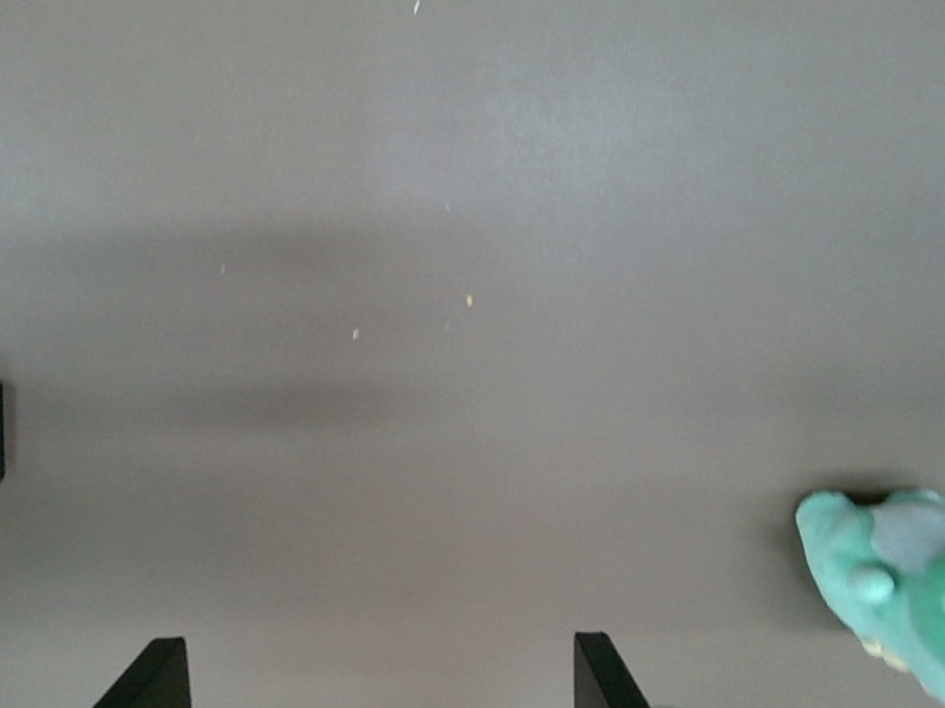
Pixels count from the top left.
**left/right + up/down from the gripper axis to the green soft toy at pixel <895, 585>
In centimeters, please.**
Right 30.3cm / down 7.7cm

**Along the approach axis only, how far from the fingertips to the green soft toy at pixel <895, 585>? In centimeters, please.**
22.6cm

